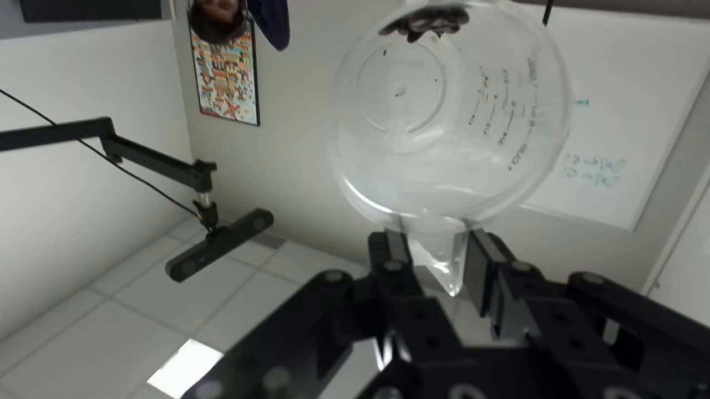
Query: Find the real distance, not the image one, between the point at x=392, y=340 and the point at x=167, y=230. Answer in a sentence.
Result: In the real scene, the point at x=392, y=340 and the point at x=167, y=230 are separated by 3.03 metres, point to point.
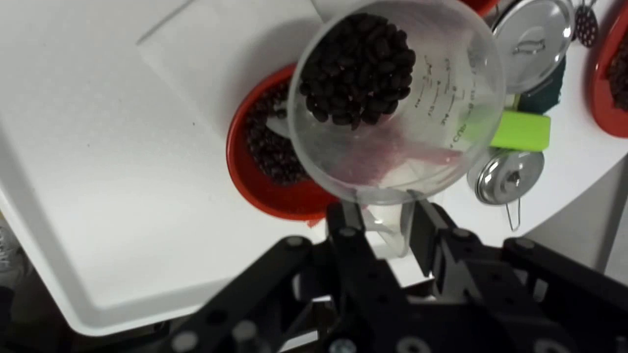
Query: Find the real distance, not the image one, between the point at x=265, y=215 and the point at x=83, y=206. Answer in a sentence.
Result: In the real scene, the point at x=265, y=215 and the point at x=83, y=206 are separated by 0.19 metres, point to point.
